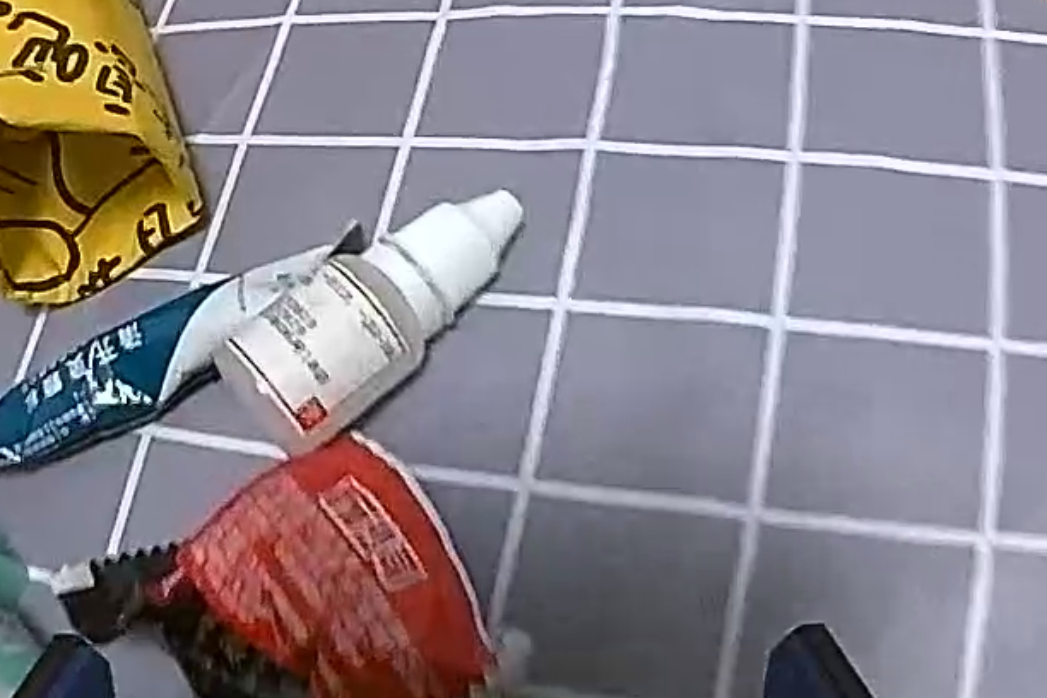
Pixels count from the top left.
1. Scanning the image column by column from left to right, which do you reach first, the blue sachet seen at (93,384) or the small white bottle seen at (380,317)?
The blue sachet.
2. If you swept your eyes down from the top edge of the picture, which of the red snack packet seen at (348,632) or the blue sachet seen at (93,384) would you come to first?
The blue sachet.
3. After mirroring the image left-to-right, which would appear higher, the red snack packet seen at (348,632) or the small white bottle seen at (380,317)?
The small white bottle.
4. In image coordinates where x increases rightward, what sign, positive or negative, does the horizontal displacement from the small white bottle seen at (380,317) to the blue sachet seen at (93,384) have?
Negative.
